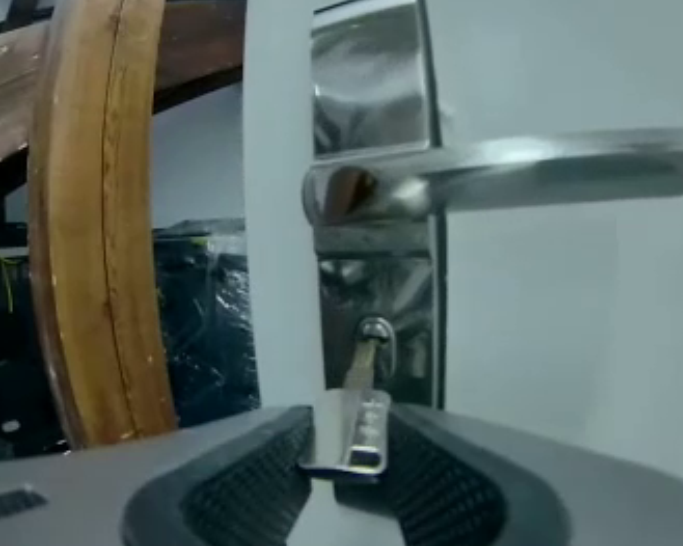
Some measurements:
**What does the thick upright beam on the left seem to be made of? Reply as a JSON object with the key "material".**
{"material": "wood"}

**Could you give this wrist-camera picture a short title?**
Gripper Turning to a Door Lock

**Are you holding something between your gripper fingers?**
Yes, there is a key between your gripper fingers.

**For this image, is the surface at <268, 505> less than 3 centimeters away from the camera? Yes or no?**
no

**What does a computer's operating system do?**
It manages the computer's hardware and lets other programs run on it.

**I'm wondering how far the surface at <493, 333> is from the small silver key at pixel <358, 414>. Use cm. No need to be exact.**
8 centimeters

